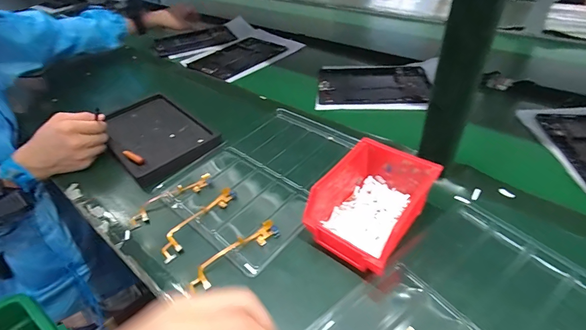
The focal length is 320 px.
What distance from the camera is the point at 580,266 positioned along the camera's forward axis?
1.129 feet

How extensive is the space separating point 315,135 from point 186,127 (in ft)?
0.813

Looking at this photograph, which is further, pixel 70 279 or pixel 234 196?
pixel 70 279

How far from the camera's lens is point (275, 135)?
575mm

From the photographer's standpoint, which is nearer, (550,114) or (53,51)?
(550,114)

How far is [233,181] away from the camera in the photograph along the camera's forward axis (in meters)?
0.488

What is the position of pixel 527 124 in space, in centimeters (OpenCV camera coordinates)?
(40.9, -7.1, 55.9)

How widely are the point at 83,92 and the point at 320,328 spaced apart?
1054 mm

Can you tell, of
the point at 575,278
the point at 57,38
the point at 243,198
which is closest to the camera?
the point at 575,278

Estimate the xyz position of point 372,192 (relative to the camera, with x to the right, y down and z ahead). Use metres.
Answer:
(0.110, 0.039, 0.447)

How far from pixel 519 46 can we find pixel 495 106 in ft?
1.307

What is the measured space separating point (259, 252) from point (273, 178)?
0.422 feet

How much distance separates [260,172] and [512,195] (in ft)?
1.148

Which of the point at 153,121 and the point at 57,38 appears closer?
the point at 153,121

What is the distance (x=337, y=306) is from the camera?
13.16 inches

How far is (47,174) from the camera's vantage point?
1.810 ft

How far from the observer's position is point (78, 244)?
70.9cm

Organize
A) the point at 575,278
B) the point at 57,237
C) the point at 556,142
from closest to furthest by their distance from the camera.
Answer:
the point at 575,278 → the point at 556,142 → the point at 57,237

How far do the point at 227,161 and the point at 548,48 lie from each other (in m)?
0.992

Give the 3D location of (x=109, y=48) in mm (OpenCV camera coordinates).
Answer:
(-580, -367, 1013)

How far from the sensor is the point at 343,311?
0.329 m

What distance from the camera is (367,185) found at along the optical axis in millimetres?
454

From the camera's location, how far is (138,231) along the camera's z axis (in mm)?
445
